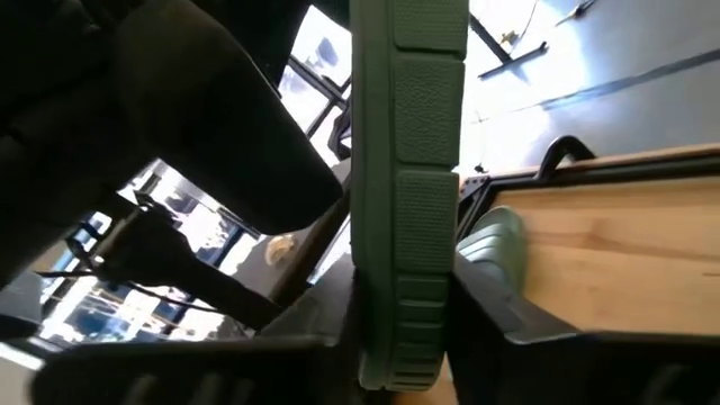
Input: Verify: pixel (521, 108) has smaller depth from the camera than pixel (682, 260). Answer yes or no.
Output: no
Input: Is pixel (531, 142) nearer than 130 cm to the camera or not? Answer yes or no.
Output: no
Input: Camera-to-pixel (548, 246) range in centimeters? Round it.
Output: 48 cm
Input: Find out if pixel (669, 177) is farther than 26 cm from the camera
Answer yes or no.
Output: yes
